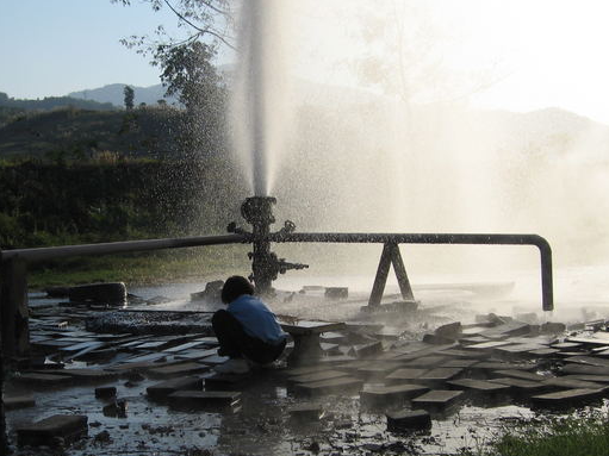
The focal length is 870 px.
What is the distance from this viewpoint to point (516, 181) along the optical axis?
102 feet

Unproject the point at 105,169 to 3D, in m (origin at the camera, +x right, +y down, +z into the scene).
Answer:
(-6.94, -2.03, 30.17)

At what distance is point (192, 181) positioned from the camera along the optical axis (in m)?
31.3

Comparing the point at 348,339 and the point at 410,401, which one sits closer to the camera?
the point at 410,401

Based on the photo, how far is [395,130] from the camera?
111ft

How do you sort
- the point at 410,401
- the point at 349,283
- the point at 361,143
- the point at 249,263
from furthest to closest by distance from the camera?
the point at 361,143 → the point at 249,263 → the point at 349,283 → the point at 410,401

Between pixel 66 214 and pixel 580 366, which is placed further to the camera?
pixel 66 214

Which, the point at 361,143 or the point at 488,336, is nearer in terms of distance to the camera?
the point at 488,336

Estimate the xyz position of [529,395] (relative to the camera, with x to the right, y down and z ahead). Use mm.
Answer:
(1636, 1221, 6275)

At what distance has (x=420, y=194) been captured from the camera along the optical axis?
29182 mm

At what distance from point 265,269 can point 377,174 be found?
1917 centimetres

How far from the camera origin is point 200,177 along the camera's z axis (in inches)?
1247

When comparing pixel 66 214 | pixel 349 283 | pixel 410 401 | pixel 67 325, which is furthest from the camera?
pixel 66 214

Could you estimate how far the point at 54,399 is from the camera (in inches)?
263

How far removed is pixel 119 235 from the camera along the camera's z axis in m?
26.6

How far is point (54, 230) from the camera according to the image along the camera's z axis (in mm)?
26795

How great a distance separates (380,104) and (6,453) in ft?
102

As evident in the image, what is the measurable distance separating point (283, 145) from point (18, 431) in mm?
9781

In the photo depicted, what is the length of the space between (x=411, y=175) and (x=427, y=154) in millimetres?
1807

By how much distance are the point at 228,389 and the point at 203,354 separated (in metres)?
1.72

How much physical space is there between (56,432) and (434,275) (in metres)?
14.8

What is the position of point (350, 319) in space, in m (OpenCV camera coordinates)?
(0.57, 1.13, 10.67)

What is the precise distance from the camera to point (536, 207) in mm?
29404
